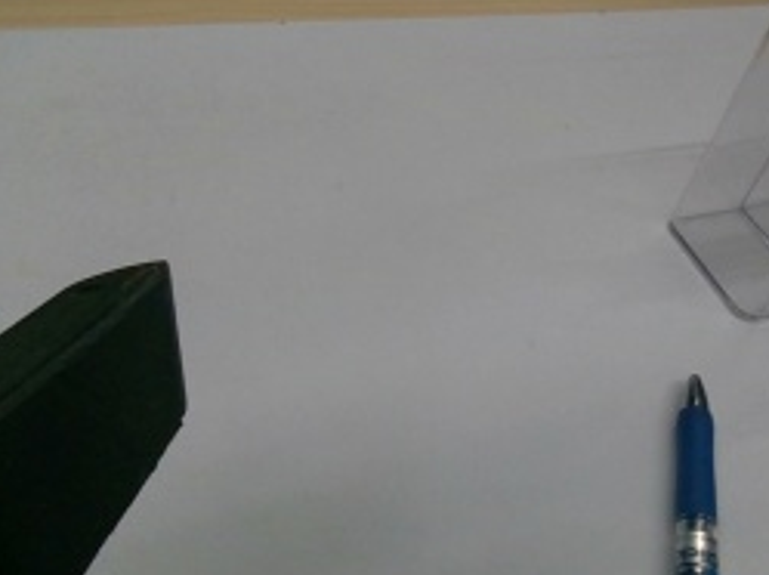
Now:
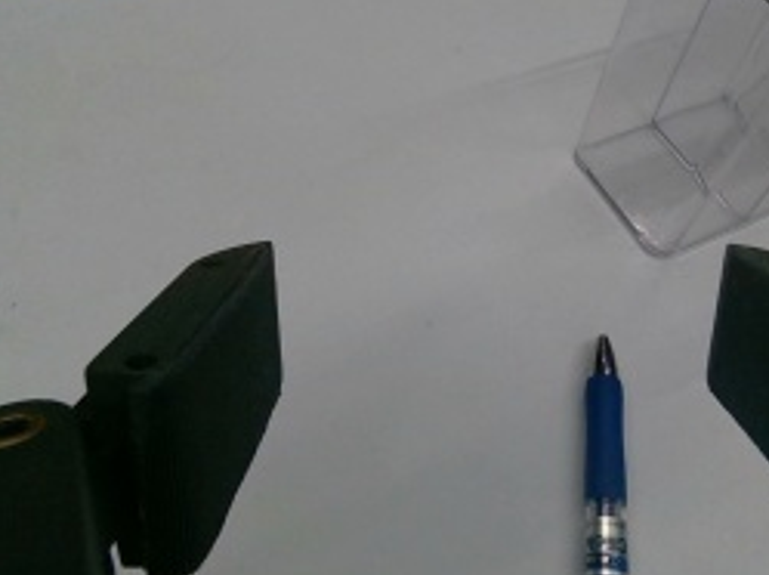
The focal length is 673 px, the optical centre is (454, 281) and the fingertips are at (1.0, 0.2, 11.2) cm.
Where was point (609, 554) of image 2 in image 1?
[702, 566]
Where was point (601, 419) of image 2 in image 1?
[693, 446]
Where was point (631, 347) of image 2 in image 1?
[718, 393]
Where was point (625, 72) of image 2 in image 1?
[718, 163]
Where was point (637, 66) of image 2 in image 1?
[728, 160]
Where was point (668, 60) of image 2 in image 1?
[758, 158]
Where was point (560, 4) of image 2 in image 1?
[656, 106]
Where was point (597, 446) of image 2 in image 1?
[688, 470]
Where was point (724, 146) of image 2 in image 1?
out of view
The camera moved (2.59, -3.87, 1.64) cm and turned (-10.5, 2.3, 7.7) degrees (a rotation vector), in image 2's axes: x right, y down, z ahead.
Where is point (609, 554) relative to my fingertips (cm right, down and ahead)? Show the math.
In image 1: (702, 566)
Lens distortion: small
Without the rotation = (702, 566) rotated by (10.5, -2.3, -7.7) degrees = (685, 396)
Disparity in y = 396 - 554 = -158 px
Pixels from centre = 396 - 281 = 115 px
Depth = (focal length * move down - pixels from centre * move ahead) / disparity = (673 * (-3.87) - 115 * 1.64) / (-158) = (-2604.51 - 188.6) / (-158) = -2793.11 / (-158) = 17.7 cm
Right of the camera = (x - centre x) * depth / focal length = (609 - 454) * 17.7 / 673 = 4.1 cm
Down from the camera = (y - centre y) * depth / focal length = (554 - 281) * 17.7 / 673 = 7.2 cm
From the fingertips = (right, down, depth) - fingertips = (4.1, 7.2, 17.7) - (1.0, 0.2, 11.2) = (3.1, 7.0, 6.5) cm
Would the fingertips close on that exact spot? no
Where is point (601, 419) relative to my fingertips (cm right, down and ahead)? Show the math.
In image 1: (693, 446)
Lens distortion: small
Without the rotation = (693, 446) rotated by (10.5, -2.3, -7.7) degrees = (669, 288)
Disparity in y = 288 - 419 = -131 px
Pixels from centre = 288 - 281 = 7 px
Depth = (focal length * move down - pixels from centre * move ahead) / disparity = (673 * (-3.87) - 7 * 1.64) / (-131) = (-2604.51 - 11.48) / (-131) = -2615.99 / (-131) = 20.0 cm
Right of the camera = (x - centre x) * depth / focal length = (601 - 454) * 20.0 / 673 = 4.4 cm
Down from the camera = (y - centre y) * depth / focal length = (419 - 281) * 20.0 / 673 = 4.1 cm
From the fingertips = (right, down, depth) - fingertips = (4.4, 4.1, 20.0) - (1.0, 0.2, 11.2) = (3.4, 3.9, 8.8) cm
Would the fingertips close on that exact spot? no
